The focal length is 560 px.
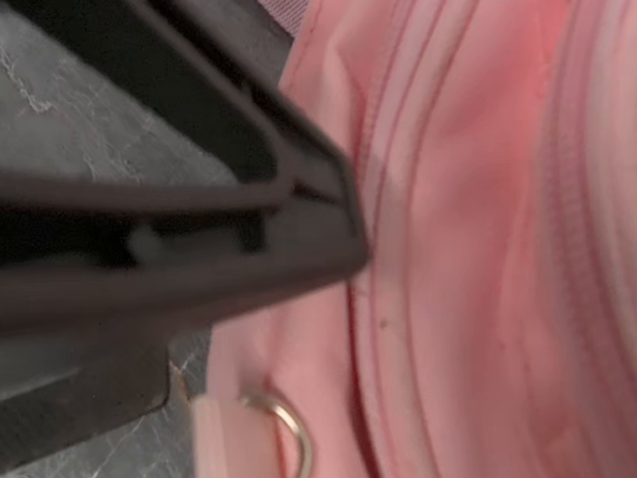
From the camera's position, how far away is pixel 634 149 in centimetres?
9.5

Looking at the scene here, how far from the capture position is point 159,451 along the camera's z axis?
0.140 metres

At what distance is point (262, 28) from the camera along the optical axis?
0.628 feet

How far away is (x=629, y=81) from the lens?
9.8 cm

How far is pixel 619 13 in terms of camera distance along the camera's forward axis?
101mm

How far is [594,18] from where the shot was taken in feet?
0.336

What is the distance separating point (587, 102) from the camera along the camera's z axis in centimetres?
9.7
